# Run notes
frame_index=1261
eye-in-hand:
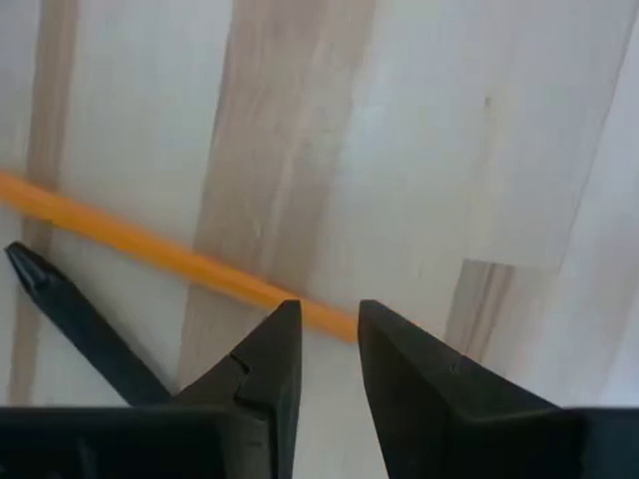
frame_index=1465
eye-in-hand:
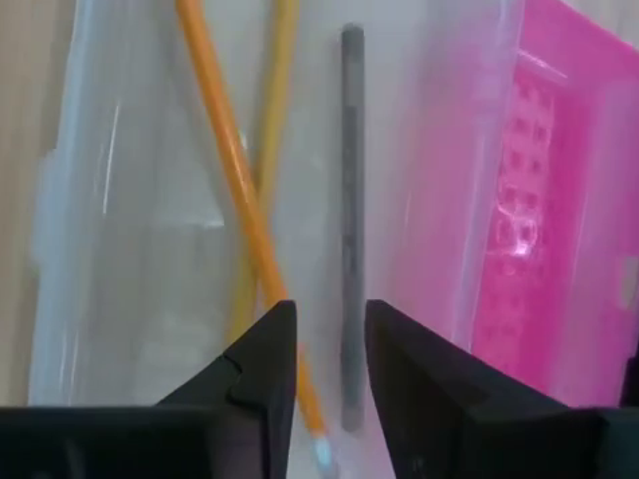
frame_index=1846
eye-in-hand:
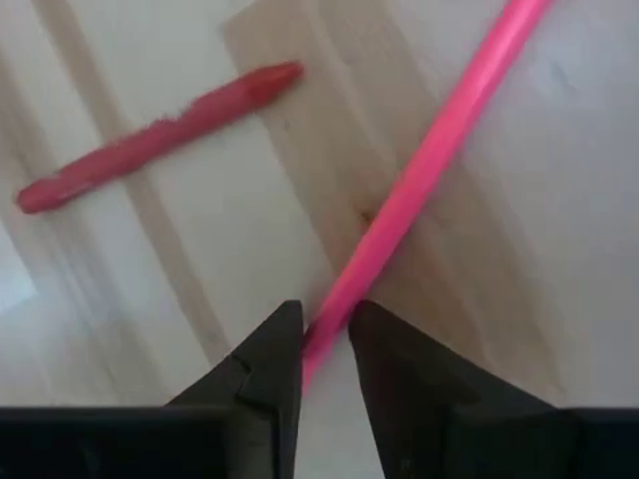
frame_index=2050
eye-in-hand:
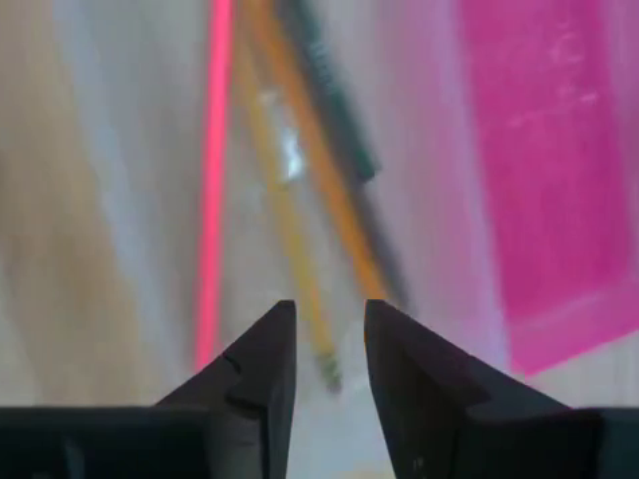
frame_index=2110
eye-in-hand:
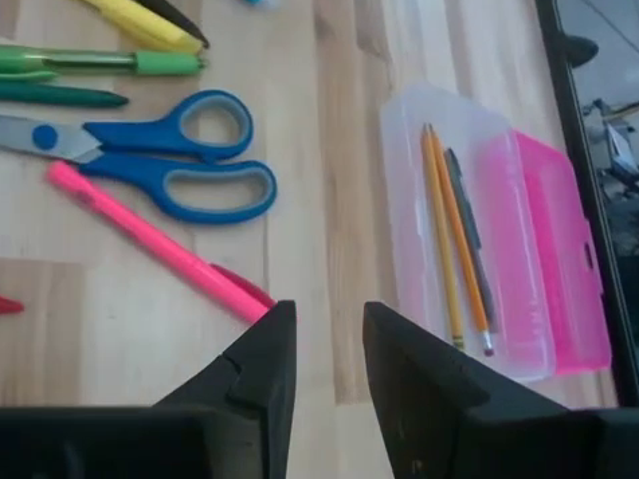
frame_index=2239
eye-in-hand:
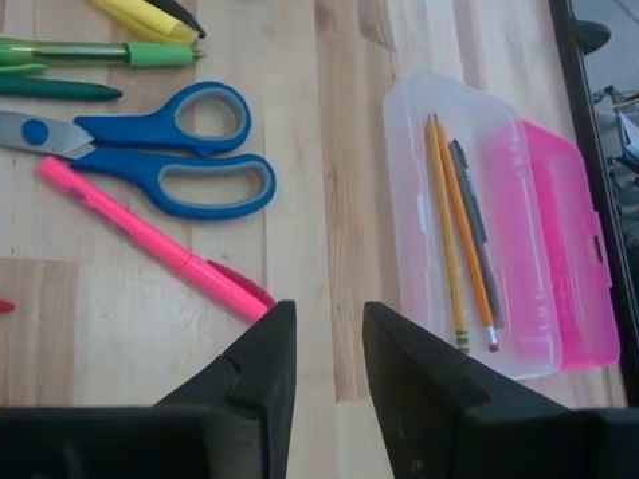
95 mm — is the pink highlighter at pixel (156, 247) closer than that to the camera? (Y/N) N.
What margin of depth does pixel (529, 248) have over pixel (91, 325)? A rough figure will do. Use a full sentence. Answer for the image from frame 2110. Subtracting the depth of pixel (91, 325) from that of pixel (529, 248) gives 179 mm.
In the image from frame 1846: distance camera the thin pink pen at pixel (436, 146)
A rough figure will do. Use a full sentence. The camera is separated from the thin pink pen at pixel (436, 146) by 96 mm.
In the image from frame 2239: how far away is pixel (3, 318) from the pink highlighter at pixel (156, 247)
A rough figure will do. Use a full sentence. distance from the pink highlighter at pixel (156, 247) to pixel (3, 318) is roughly 66 mm
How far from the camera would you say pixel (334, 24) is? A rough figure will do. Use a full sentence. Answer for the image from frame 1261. Pixel (334, 24) lies at roughly 121 mm from the camera.
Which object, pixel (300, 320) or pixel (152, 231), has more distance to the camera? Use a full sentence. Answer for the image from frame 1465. Looking at pixel (300, 320) and pixel (152, 231), the one further back is pixel (300, 320).
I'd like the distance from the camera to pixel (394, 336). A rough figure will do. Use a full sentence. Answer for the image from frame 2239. Seen from the camera, pixel (394, 336) lies at a depth of 85 mm.
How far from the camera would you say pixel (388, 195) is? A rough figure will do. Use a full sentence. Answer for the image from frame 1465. The distance between the camera and pixel (388, 195) comes out to 175 mm.
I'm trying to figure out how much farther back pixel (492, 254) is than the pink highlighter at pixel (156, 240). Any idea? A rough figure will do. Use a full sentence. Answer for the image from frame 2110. Pixel (492, 254) is farther from the camera than the pink highlighter at pixel (156, 240) by 177 mm.
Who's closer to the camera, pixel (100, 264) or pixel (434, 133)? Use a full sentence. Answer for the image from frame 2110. Measured from the camera, the closer of pixel (100, 264) and pixel (434, 133) is pixel (100, 264).
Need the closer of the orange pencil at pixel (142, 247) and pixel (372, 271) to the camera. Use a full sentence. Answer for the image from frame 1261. Of the orange pencil at pixel (142, 247) and pixel (372, 271), nearest the camera position is the orange pencil at pixel (142, 247).
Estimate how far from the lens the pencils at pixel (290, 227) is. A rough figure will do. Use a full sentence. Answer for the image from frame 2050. The distance between the camera and the pencils at pixel (290, 227) comes out to 188 mm.
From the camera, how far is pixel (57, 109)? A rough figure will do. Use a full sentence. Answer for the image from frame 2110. The photo places pixel (57, 109) at a depth of 192 mm.
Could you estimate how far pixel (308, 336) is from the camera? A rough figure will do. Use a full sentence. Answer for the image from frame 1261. Pixel (308, 336) is at a depth of 138 mm.
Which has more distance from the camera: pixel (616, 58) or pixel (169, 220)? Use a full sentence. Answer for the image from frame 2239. Of the pair pixel (169, 220) and pixel (616, 58), the one farther out is pixel (616, 58).
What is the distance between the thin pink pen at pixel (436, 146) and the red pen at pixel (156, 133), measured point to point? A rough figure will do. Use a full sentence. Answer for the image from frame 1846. In the real scene, the thin pink pen at pixel (436, 146) and the red pen at pixel (156, 133) are separated by 67 mm, point to point.
